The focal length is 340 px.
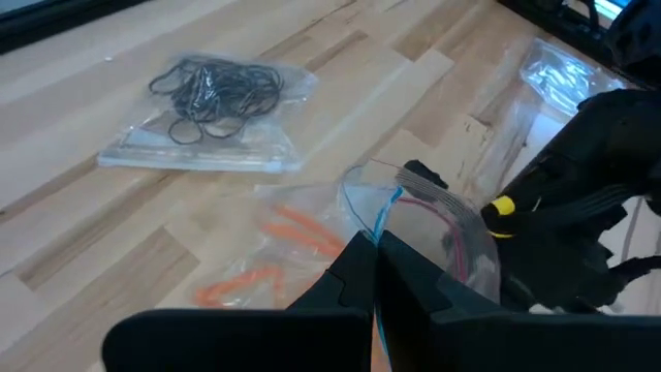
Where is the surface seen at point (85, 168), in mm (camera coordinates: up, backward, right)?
(16, -266, -199)

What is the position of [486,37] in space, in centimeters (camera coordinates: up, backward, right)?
(22.9, -50.3, 23.2)

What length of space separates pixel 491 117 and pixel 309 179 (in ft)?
0.83

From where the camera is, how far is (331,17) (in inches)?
17.44

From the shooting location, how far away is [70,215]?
0.807 feet

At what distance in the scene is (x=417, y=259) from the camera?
81 mm

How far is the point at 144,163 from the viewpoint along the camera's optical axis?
27.8 cm

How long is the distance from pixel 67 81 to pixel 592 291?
1.383 ft

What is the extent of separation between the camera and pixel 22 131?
270 millimetres

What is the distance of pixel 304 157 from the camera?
31.9 centimetres

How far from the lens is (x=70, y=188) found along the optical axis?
256mm

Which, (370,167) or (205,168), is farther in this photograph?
(370,167)

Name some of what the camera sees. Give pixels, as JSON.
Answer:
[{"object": "clear bag", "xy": [434, 223]}]

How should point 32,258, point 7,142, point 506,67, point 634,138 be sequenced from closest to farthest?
1. point 634,138
2. point 32,258
3. point 7,142
4. point 506,67

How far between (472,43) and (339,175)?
0.33 m

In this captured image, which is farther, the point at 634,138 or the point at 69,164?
the point at 69,164

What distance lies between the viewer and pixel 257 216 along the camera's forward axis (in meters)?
0.28

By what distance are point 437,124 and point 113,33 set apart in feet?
1.19
